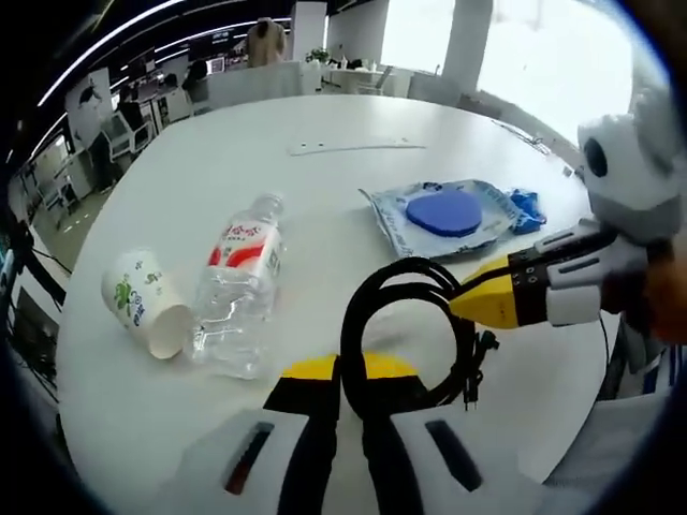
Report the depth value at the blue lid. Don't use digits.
Ten inches.

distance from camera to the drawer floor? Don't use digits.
No drawer floor in this image.

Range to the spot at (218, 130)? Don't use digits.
Eighteen inches.

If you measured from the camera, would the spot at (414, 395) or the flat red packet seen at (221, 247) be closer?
Not in this picture.

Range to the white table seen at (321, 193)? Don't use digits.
Eleven inches.

